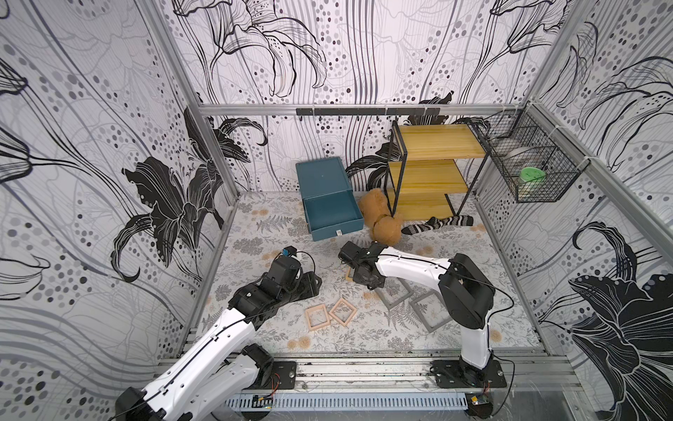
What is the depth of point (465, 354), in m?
0.64
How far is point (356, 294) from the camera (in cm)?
91.2
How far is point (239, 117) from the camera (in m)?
0.98
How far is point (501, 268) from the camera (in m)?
0.98
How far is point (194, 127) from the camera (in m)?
0.94
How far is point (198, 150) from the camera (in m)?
0.98
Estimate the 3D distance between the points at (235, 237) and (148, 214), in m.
0.37
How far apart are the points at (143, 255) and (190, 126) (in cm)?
47.3
